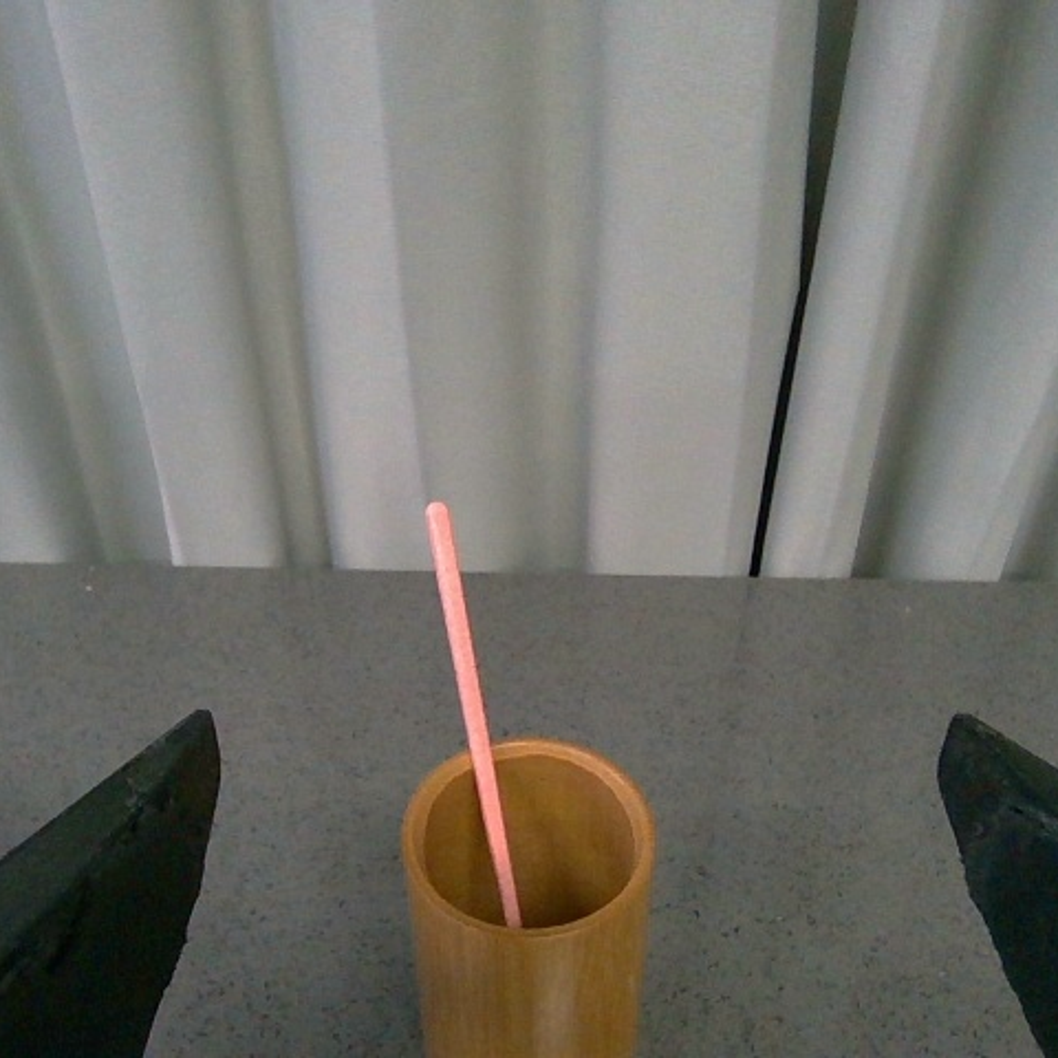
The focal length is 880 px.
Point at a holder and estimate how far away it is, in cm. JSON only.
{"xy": [525, 981], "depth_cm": 25.8}
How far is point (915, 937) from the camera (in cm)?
39.1
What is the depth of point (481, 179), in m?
0.53
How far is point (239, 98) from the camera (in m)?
0.52
